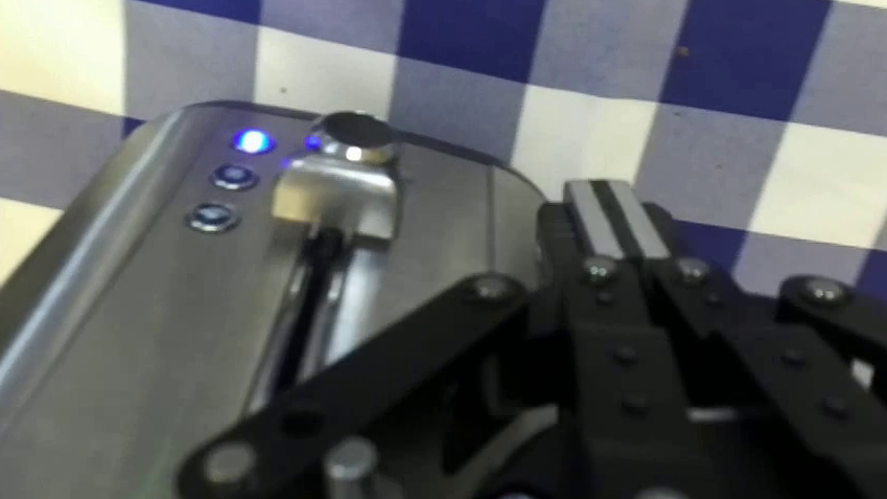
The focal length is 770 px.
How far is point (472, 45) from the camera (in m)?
0.246
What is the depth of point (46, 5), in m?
0.246
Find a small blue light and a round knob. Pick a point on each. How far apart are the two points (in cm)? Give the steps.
Small blue light: at (252, 141), depth: about 22.2 cm
Round knob: at (356, 134), depth: about 20.9 cm
Offset across the image: about 3.2 cm
Depth offset = 22.2 - 20.9 = 1.3 cm
Distance = sqrt(offset across the image^2 + depth offset^2) = sqrt(3.2^2 + 1.3^2) = 3.5 cm
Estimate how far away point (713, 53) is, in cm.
24.3
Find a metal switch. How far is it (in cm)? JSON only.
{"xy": [340, 195], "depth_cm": 19.5}
